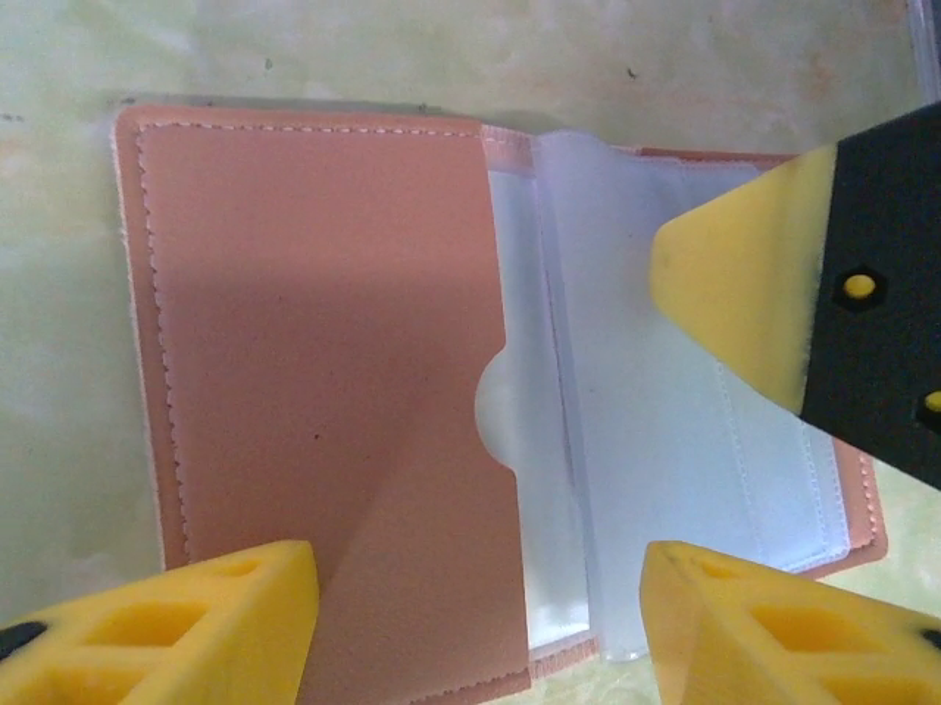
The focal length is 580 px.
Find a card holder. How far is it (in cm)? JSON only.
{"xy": [318, 257], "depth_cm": 9.6}
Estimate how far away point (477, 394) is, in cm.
10.5
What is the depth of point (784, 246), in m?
0.076
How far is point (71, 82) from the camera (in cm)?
8.9
